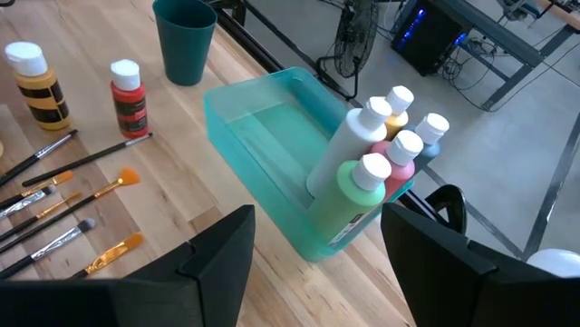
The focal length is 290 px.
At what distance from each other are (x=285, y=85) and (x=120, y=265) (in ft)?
1.109

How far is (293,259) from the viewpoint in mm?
350

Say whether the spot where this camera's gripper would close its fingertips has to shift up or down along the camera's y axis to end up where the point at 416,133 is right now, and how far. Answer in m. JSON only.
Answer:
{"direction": "up", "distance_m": 0.053}

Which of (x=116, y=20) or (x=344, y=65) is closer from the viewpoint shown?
(x=116, y=20)

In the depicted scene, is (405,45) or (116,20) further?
(405,45)

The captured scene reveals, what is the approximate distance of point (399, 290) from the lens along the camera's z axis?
1.213 ft

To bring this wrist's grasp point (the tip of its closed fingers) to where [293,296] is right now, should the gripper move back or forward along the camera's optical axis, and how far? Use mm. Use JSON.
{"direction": "forward", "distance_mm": 215}

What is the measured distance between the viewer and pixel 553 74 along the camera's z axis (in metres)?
3.865

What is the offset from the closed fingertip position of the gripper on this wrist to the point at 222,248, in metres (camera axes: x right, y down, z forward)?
(-0.028, 0.002, -0.039)

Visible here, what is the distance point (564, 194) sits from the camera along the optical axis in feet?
7.413

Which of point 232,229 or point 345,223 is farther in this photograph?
point 345,223

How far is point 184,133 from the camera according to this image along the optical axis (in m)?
0.408

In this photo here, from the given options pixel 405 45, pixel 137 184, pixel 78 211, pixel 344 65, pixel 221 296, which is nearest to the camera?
pixel 221 296

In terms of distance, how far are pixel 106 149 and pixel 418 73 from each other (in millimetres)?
2816

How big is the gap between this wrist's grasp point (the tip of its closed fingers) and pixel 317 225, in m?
0.203

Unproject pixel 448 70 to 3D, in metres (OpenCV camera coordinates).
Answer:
(1.422, -0.871, 2.734)

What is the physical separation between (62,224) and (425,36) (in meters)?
2.883

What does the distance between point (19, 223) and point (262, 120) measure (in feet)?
1.023

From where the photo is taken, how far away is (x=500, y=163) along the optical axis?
2.253 m

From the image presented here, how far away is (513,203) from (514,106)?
1.420m

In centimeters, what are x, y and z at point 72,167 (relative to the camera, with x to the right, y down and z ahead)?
(-25.3, 0.4, 32.8)

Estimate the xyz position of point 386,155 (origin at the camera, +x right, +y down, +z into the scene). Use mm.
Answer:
(91, -8, 295)

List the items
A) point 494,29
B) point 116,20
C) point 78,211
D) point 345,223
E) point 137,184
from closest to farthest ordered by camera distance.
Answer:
point 345,223
point 78,211
point 137,184
point 116,20
point 494,29

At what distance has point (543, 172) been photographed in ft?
7.760

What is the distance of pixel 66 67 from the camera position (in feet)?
1.339

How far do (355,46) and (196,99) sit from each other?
1645 mm

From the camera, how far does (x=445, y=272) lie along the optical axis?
6.9 centimetres
